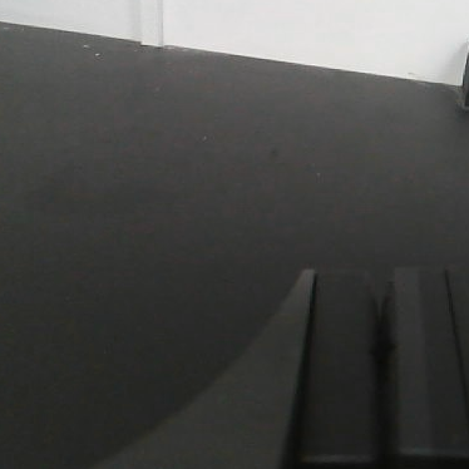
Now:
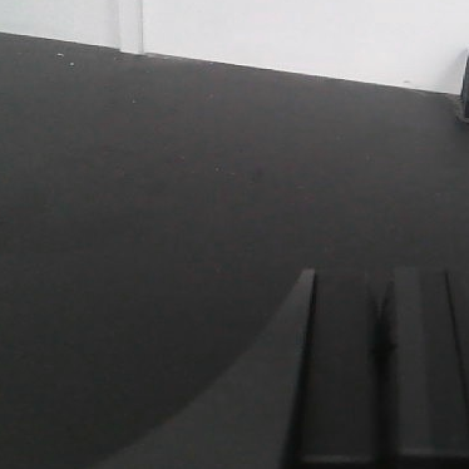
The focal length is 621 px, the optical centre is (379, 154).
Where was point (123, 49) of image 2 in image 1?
[144, 42]
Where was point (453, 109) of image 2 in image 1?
[454, 99]
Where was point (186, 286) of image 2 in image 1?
[211, 248]
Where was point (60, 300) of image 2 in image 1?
[102, 258]
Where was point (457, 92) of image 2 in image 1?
[458, 82]
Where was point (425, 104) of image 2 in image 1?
[428, 94]
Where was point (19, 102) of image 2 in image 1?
[51, 89]
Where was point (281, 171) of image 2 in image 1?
[294, 152]
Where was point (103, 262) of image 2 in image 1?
[137, 228]
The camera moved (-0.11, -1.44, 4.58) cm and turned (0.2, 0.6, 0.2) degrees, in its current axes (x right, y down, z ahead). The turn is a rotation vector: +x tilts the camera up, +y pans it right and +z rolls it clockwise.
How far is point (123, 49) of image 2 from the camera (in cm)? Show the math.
Match in image 1: (144, 42)
Lens distortion: small
Without the rotation = (144, 42) rotated by (-0.2, -0.6, -0.2) degrees = (136, 45)
Shift in x = 136 − 123 = 13 px
Pixels from centre = 136 − 379 = -243 px
Depth = (focal length × move right − pixels from centre × move ahead) / shift = (621 × (-0.11) − (-243) × 4.58) / 13 = (-68.31 − (-1112.94)) / 13 = 1044.63 / 13 = 80.4 cm
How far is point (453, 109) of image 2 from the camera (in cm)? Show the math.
Match in image 1: (454, 99)
Lens distortion: small
Without the rotation = (454, 99) rotated by (-0.2, -0.6, -0.2) degrees = (447, 101)
Shift in y = 101 − 109 = -8 px, too small to triangulate
Estimated depth ≈ 74.4 cm
